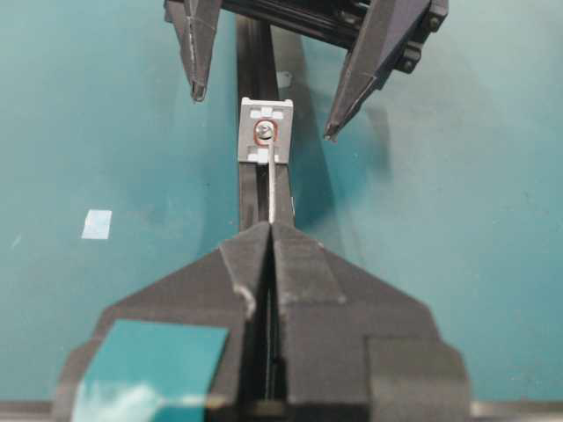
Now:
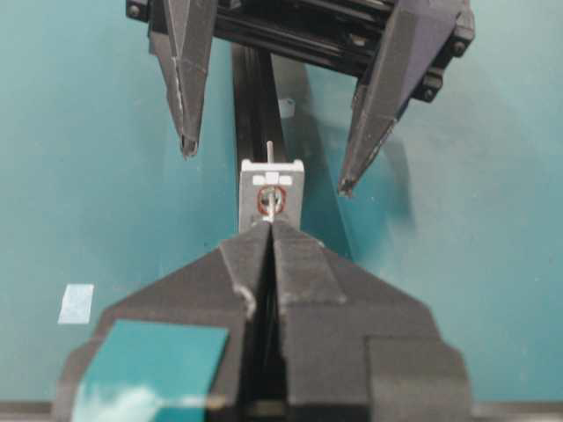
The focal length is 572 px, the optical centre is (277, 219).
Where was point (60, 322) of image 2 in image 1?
[83, 237]
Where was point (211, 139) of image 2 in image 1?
[215, 101]
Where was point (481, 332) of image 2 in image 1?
[443, 260]
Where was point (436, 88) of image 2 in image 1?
[415, 60]
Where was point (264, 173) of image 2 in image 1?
[260, 108]
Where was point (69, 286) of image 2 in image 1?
[90, 210]
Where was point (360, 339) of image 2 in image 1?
on the gripper
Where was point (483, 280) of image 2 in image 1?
[448, 221]
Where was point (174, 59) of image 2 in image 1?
[188, 18]
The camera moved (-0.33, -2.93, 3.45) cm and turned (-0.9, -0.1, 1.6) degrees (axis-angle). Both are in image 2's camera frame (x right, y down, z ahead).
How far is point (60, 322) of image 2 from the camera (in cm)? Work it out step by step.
Match in image 1: (83, 237)
Lens distortion: small
With the camera's turn undone = (83, 237) rotated by (0.9, 0.1, -1.6) degrees = (85, 233)
Parallax in y = 233 - 322 = -89 px
Pixels from centre = 233 - 219 = 14 px
Depth = (focal length × move down - pixels from centre × move ahead) / parallax = (572 × (-2.93) - 14 × 3.45) / (-89) = (-1675.96 - 48.3) / (-89) = -1724.26 / (-89) = 19.4 cm
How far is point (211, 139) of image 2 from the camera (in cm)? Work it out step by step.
Match in image 1: (215, 101)
Lens distortion: small
With the camera's turn undone = (215, 101) rotated by (0.9, 0.1, -1.6) degrees = (212, 93)
Parallax in y = 93 - 139 = -46 px
Pixels from centre = 93 - 219 = -126 px
Depth = (focal length × move down - pixels from centre × move ahead) / parallax = (572 × (-2.93) - (-126) × 3.45) / (-46) = (-1675.96 - (-434.7)) / (-46) = -1241.26 / (-46) = 27.0 cm
